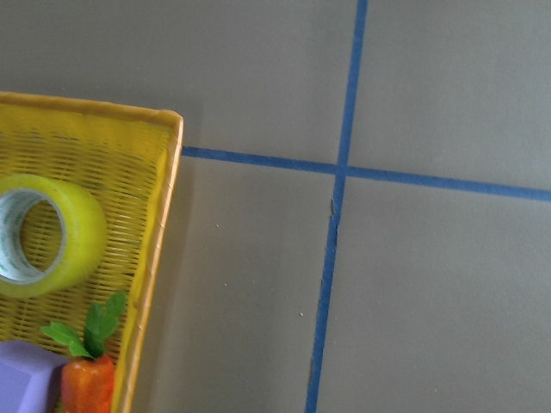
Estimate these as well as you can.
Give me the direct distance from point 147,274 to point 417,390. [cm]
26.3 cm
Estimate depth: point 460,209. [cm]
37.5 cm
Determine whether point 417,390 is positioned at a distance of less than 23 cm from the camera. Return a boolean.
False
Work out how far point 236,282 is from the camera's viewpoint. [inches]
15.2 in
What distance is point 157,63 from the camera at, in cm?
41.4 cm
